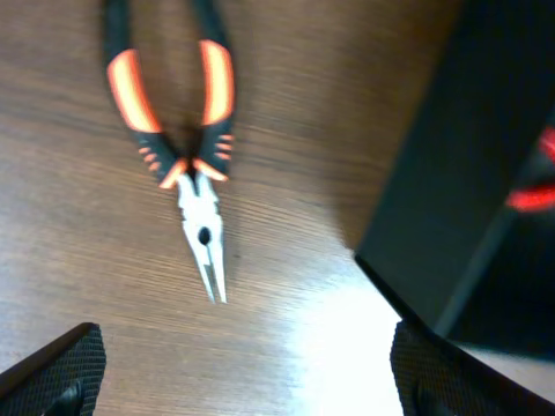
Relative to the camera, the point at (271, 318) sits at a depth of 23.9 centimetres.
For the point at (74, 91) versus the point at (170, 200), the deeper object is the point at (170, 200).
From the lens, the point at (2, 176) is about 18.0 centimetres away.
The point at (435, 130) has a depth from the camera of 19.0 centimetres.
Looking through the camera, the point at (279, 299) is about 23.5 centimetres away.
